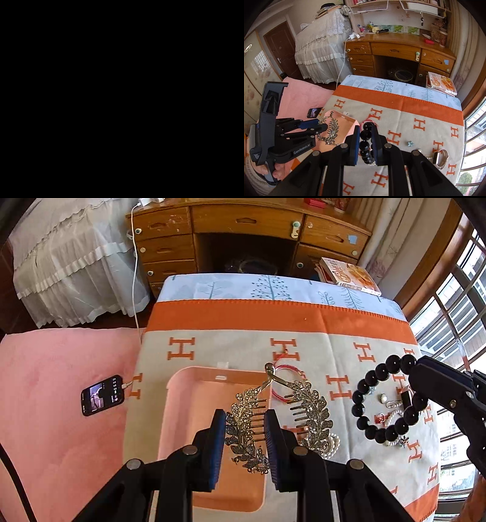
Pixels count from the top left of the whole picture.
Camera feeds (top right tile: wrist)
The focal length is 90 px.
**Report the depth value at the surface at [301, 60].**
56.2 in.

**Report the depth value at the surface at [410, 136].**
10.7 in.

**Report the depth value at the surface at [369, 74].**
45.4 in.

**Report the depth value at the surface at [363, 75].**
47.9 in.

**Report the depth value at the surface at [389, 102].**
14.5 in.

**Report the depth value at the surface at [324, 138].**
7.3 in.

